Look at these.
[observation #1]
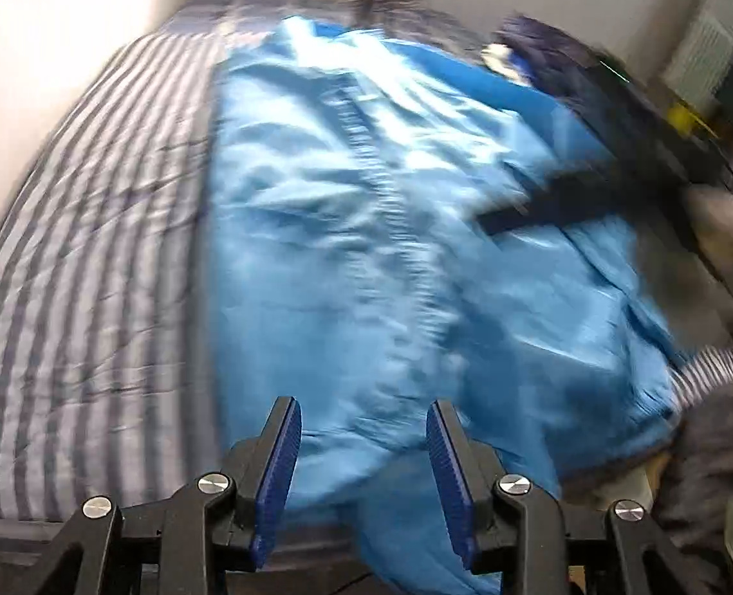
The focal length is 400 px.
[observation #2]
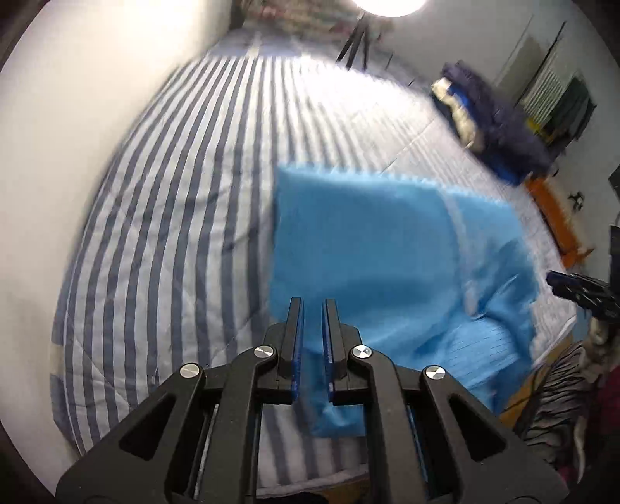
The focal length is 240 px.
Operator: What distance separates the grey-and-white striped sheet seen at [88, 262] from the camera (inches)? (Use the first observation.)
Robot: 9.2 inches
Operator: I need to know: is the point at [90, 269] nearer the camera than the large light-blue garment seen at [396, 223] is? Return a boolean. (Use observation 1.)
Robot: true
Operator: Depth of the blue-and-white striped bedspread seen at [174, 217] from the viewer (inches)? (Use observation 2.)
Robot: 8.2 inches
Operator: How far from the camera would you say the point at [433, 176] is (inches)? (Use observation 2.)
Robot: 13.5 inches
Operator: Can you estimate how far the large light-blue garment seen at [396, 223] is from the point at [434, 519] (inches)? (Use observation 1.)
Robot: 8.9 inches
